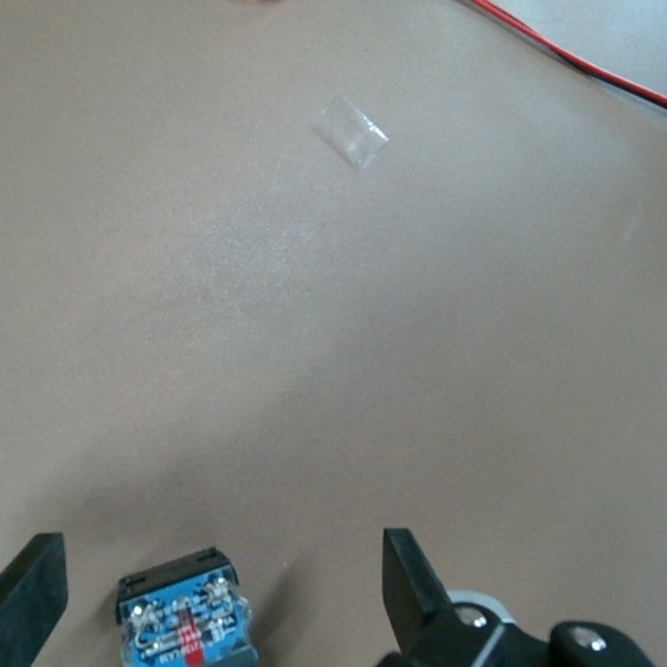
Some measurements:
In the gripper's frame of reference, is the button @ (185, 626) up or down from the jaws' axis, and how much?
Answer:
Down by 1.7 centimeters.
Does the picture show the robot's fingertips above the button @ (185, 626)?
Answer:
Yes.
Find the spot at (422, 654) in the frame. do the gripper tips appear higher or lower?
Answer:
Higher.
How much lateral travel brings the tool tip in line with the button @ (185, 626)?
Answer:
Left by 1.1 centimeters.
